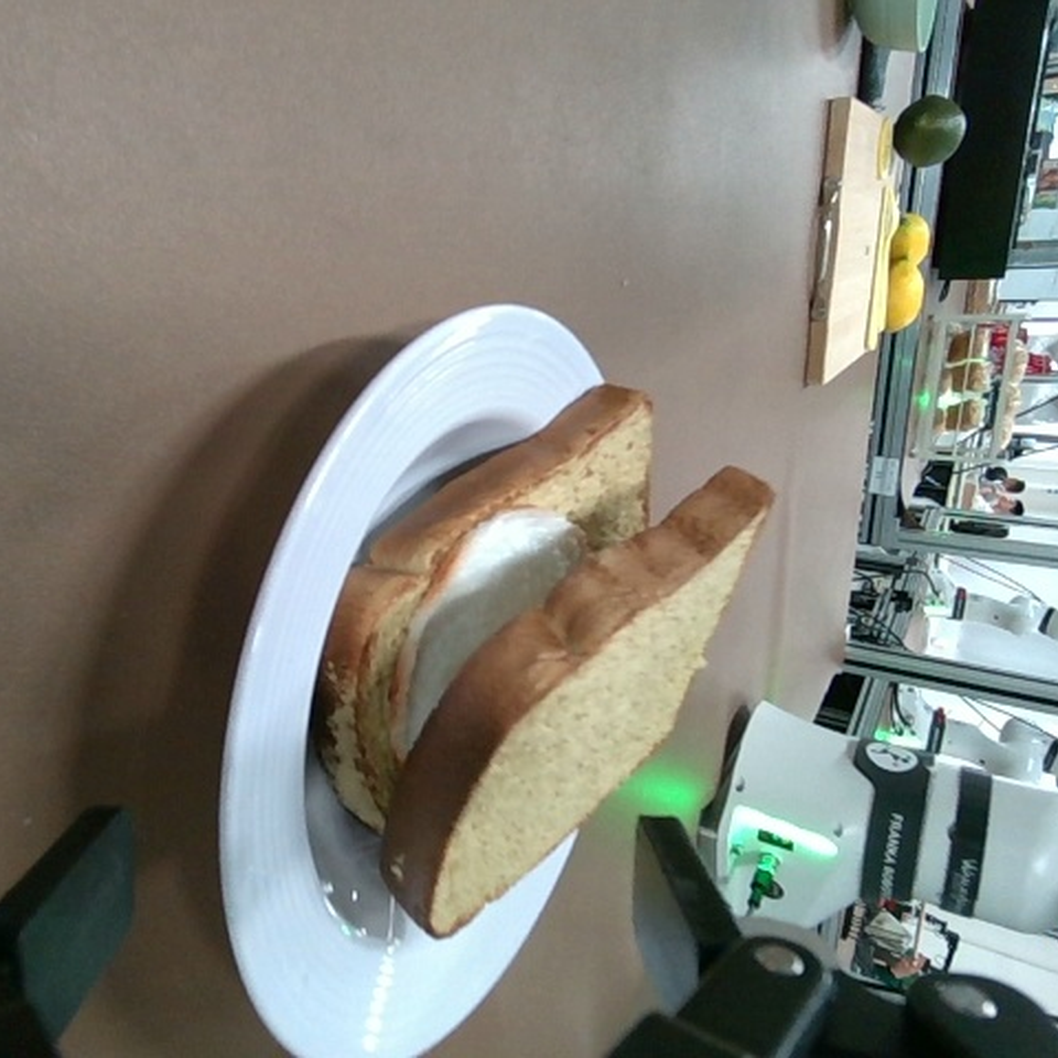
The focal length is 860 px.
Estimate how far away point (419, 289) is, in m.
0.255
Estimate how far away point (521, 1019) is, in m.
0.400
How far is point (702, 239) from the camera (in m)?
0.472
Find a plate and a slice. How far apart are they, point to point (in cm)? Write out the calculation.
Plate: pixel (340, 975), depth ≈ 21.7 cm
Slice: pixel (552, 715), depth ≈ 20.0 cm
Offset across the image ≈ 8.7 cm
Depth offset = 21.7 − 20.0 = 1.7 cm
Straight-line distance = √(offset across the image² + depth offset²) = √(8.7² + 1.7²) = 8.9 cm
